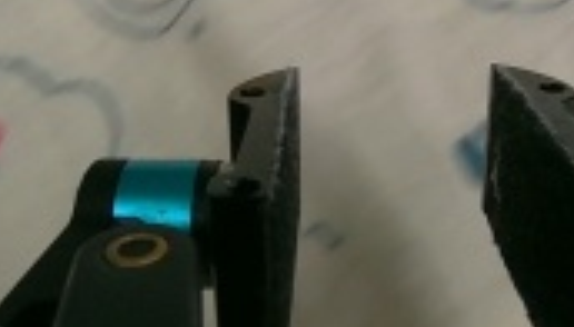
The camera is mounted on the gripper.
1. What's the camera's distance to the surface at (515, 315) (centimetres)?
That's 13.3 centimetres.
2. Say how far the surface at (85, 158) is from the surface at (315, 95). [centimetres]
About 4.8 centimetres apart.
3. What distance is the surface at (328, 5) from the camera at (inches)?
I'd say 6.1 inches.
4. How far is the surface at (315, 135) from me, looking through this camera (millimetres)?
I'd estimate 146 millimetres.
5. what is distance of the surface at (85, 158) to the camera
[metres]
0.147 metres or so.
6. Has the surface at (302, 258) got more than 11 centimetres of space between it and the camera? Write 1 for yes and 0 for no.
1
